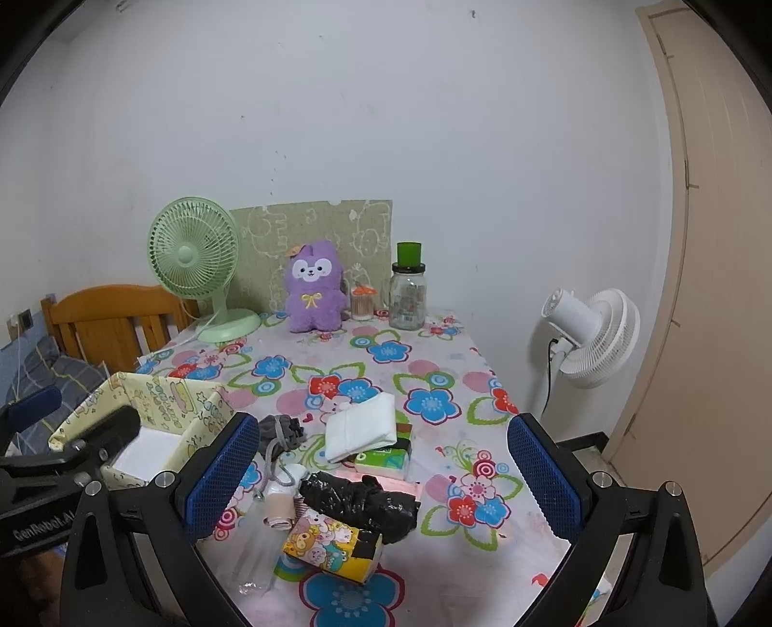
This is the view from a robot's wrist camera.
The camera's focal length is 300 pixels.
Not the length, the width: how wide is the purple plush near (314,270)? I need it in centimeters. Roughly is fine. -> About 13 cm
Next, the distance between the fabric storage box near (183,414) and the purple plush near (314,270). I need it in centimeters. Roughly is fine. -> About 44 cm
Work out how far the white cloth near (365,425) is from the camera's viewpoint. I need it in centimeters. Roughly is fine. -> About 31 cm
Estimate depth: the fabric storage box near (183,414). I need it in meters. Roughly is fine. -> About 0.30 m
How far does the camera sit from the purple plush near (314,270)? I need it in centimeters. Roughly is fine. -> About 65 cm
